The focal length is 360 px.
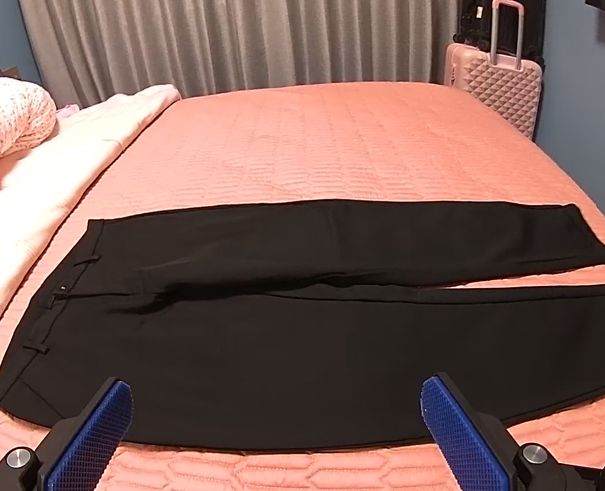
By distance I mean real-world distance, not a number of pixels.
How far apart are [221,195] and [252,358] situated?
0.38 m

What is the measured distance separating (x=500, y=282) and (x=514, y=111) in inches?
55.89

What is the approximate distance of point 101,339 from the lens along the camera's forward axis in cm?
42.0

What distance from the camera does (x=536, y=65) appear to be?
1307 mm

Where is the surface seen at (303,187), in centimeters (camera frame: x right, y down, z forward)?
(0.2, -11.2, 69.3)

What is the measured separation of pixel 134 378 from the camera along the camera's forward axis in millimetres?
374

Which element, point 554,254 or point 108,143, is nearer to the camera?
point 554,254

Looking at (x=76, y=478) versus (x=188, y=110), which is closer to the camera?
(x=76, y=478)

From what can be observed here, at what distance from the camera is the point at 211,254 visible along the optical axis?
53.4 cm

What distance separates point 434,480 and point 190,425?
0.835 ft

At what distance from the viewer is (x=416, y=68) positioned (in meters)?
1.71

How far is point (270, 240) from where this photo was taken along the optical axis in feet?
1.81

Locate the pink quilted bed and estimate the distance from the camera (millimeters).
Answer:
(307,150), 835 millimeters

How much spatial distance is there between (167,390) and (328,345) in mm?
192

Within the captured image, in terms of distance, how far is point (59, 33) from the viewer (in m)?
1.50

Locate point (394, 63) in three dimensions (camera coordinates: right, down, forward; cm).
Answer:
(48.8, -96.2, 170.1)

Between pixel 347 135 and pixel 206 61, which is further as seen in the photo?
pixel 206 61

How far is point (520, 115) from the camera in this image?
146.2 centimetres
